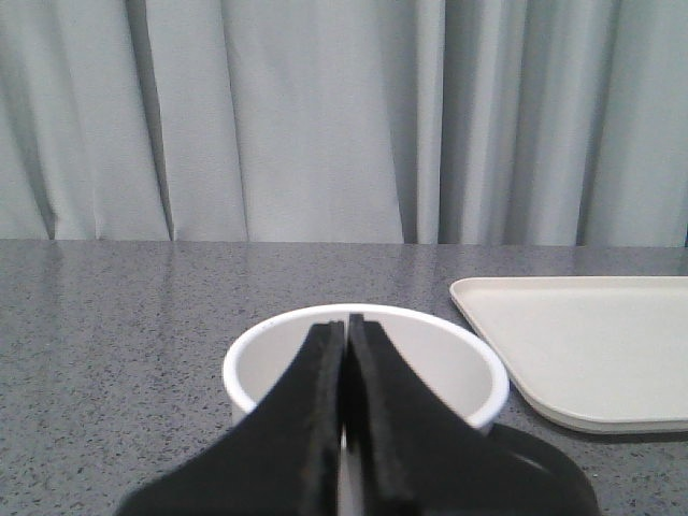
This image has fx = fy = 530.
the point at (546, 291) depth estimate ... 48.4cm
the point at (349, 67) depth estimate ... 59.2cm
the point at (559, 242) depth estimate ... 66.5cm
